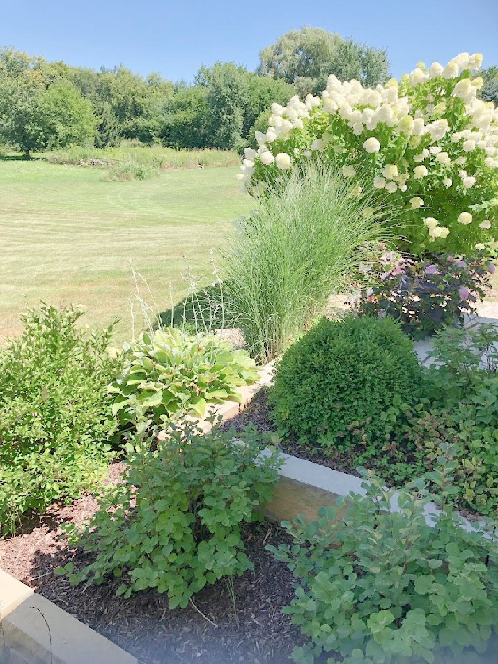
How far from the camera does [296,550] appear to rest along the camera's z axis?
143cm

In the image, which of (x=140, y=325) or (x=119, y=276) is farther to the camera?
(x=119, y=276)

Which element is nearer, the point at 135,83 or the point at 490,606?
the point at 490,606

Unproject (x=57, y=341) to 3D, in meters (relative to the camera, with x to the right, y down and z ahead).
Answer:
(-0.87, 0.05, 2.23)

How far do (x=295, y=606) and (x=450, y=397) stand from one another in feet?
3.83

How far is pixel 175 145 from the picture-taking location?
29859 millimetres

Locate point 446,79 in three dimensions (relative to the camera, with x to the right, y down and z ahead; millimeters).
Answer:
(1719, -2198, 4273)

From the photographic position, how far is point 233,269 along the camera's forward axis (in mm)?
3377

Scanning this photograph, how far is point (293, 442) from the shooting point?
2203 mm

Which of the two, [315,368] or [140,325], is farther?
[140,325]

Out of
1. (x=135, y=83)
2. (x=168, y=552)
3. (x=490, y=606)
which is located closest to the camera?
(x=490, y=606)

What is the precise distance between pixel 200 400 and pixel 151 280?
3.15 metres

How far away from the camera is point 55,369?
2182 mm

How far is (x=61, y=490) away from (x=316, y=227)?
228 centimetres

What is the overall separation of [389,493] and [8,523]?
5.06ft

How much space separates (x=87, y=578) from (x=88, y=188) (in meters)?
15.4

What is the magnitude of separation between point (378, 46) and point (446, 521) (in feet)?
122

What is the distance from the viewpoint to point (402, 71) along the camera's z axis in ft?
15.6

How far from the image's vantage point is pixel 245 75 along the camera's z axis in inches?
1243

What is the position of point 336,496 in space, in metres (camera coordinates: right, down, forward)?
(0.32, 0.59, 1.77)

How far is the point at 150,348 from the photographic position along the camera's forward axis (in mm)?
2703

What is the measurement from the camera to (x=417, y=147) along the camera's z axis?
162 inches

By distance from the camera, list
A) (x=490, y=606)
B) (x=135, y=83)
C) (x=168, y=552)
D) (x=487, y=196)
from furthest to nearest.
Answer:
1. (x=135, y=83)
2. (x=487, y=196)
3. (x=168, y=552)
4. (x=490, y=606)
